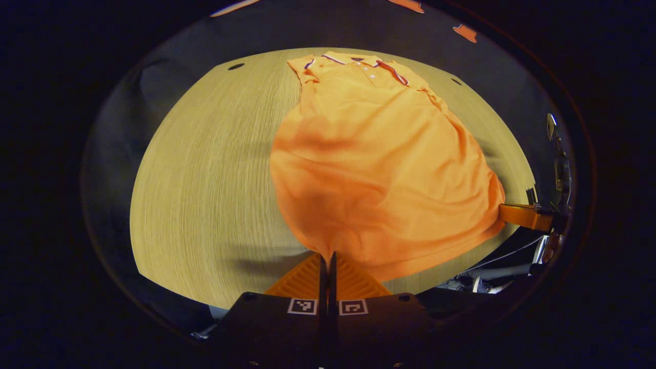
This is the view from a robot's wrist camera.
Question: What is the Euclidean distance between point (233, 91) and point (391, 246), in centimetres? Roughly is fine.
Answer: 39 centimetres

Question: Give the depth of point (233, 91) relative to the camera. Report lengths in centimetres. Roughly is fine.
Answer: 23 centimetres

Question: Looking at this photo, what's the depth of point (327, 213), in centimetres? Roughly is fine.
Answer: 15 centimetres

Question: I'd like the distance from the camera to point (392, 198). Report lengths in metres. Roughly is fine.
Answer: 0.16 metres

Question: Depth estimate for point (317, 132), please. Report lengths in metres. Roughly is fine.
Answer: 0.18 metres

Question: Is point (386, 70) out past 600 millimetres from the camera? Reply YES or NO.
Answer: NO

